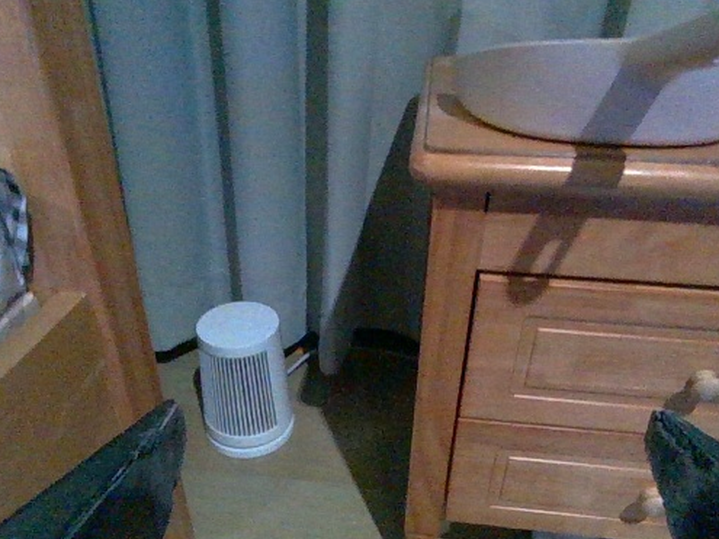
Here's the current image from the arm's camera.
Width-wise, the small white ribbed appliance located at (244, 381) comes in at 12.1 cm.
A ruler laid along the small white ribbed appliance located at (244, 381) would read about 22.3 cm.
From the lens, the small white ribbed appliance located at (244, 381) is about 78.1 cm away.
